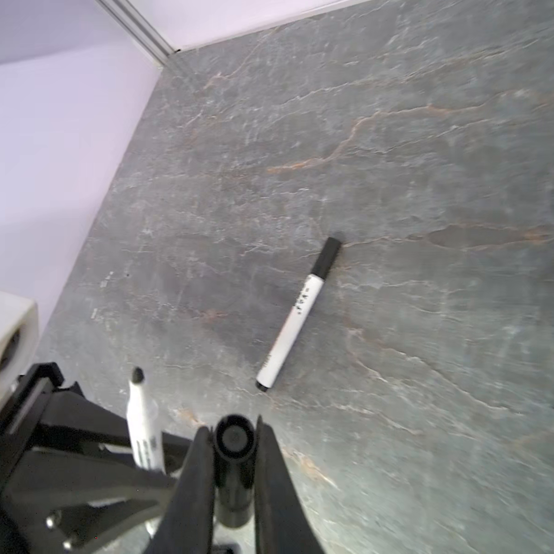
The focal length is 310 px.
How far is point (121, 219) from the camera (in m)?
0.557
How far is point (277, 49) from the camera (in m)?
0.409
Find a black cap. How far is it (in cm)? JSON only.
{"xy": [234, 460], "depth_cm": 8.0}
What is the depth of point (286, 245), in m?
0.308
